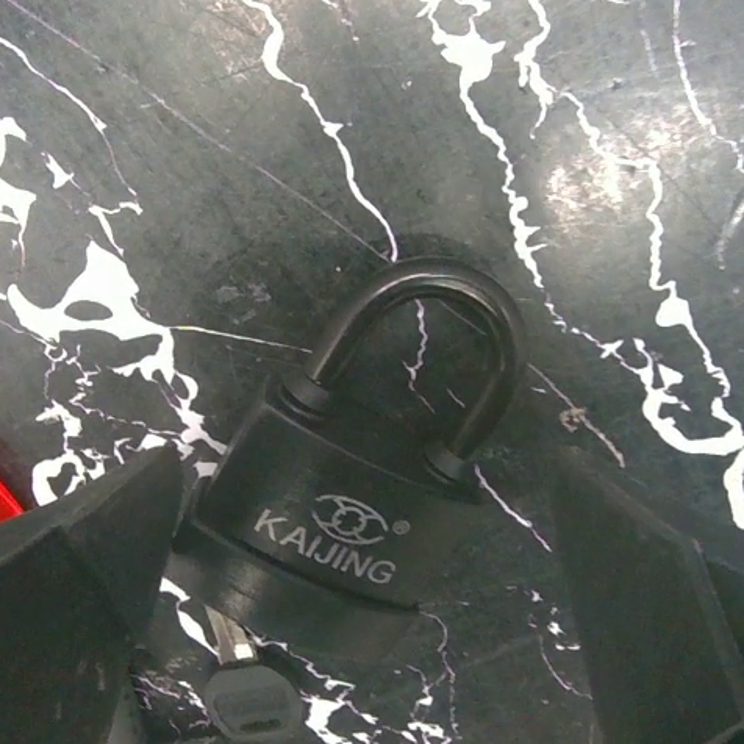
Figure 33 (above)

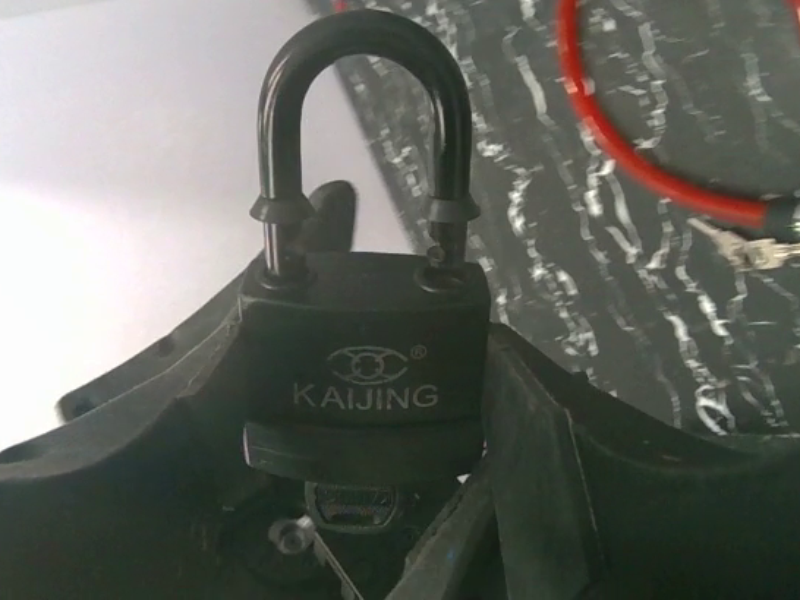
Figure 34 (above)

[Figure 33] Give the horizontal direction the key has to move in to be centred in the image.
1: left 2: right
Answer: 2
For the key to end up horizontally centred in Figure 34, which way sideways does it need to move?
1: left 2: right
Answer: 1
